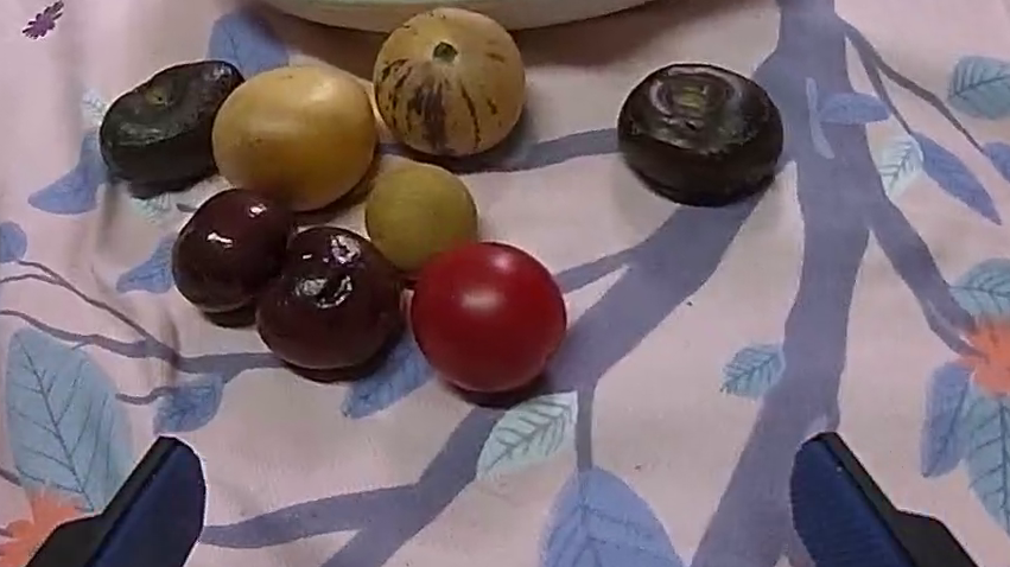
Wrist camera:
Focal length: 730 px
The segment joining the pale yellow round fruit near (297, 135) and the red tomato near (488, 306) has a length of 7.1 centimetres.
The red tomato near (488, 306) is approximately 3.1 centimetres in width.
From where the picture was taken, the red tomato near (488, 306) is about 14.6 centimetres away.
